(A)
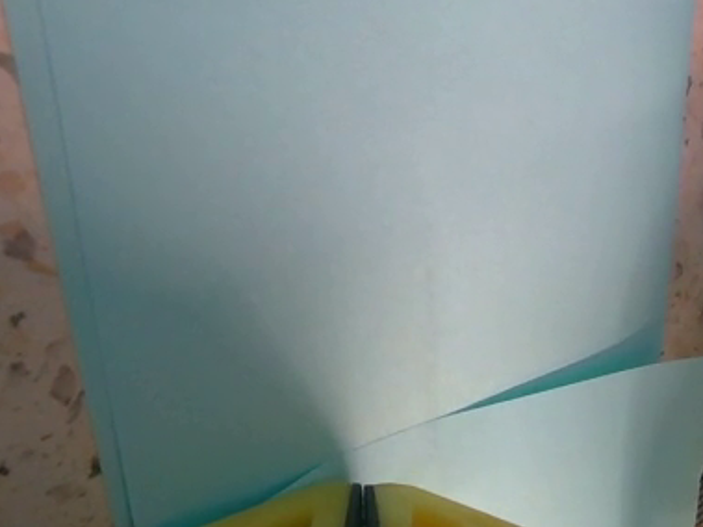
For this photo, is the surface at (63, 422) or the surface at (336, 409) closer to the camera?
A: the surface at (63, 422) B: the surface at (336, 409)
A: the surface at (63, 422)

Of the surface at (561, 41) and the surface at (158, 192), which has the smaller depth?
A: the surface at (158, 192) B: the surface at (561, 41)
A: the surface at (158, 192)

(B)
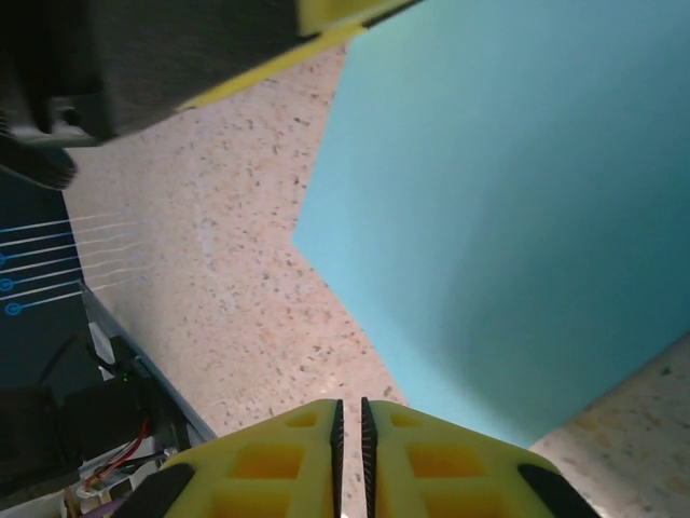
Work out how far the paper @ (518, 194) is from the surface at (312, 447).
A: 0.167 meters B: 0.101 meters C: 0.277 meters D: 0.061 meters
D: 0.061 meters

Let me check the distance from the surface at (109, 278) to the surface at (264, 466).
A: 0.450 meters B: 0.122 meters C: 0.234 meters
A: 0.450 meters

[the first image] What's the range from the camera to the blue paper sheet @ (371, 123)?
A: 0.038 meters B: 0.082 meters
B: 0.082 meters

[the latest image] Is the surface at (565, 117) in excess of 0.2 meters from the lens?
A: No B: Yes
A: No

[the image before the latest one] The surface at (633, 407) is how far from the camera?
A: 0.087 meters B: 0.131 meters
B: 0.131 meters

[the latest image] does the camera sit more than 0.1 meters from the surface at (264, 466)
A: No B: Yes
A: No

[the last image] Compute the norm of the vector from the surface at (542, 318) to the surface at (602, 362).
0.013 meters

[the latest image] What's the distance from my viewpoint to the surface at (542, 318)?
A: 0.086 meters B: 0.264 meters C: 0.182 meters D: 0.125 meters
A: 0.086 meters

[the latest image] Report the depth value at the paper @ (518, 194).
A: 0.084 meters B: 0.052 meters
A: 0.084 meters

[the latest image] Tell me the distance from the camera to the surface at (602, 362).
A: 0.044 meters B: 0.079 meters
B: 0.079 meters

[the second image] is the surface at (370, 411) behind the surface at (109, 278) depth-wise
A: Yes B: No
B: No

